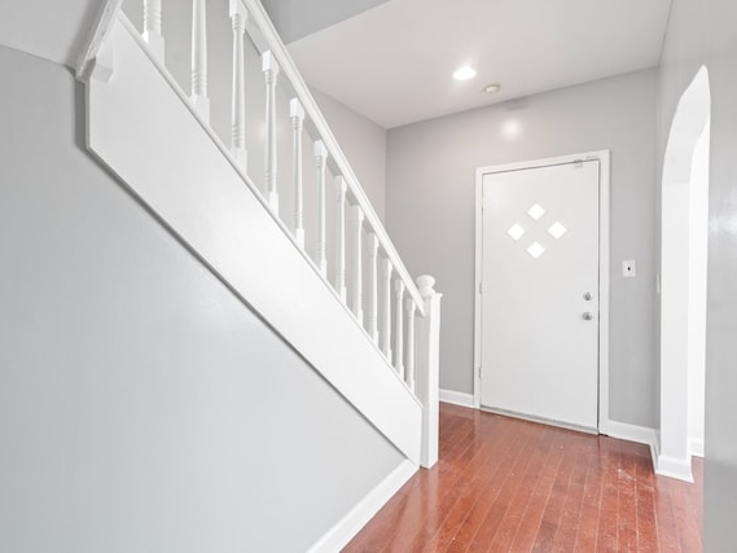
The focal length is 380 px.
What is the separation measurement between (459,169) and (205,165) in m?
2.67

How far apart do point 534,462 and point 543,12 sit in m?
2.62

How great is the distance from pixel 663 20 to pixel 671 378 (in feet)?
6.63

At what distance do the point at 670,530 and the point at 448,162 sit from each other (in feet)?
9.40

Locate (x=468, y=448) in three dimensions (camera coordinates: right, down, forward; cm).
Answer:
(67, 116, 257)

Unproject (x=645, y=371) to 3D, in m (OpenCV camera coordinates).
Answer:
(1.93, 0.66, 2.63)

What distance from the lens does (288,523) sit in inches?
55.7

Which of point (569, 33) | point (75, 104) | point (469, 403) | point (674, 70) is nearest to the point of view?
point (75, 104)

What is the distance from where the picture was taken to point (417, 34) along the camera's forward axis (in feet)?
7.50

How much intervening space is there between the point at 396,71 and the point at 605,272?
210cm

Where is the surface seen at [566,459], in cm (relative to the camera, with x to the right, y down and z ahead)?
(126, 116, 242)

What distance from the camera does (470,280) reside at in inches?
133

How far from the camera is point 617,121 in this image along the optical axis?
273 centimetres

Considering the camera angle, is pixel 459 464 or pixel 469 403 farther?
pixel 469 403

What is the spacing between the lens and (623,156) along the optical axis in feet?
8.91

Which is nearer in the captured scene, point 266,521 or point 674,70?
point 266,521

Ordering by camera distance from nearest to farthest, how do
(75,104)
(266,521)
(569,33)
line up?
1. (75,104)
2. (266,521)
3. (569,33)

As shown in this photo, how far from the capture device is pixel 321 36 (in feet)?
7.78

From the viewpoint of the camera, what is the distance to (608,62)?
255 cm

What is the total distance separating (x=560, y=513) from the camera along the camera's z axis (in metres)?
1.86

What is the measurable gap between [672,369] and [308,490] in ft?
6.97

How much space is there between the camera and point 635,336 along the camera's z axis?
267 centimetres

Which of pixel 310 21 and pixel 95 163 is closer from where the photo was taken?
pixel 95 163
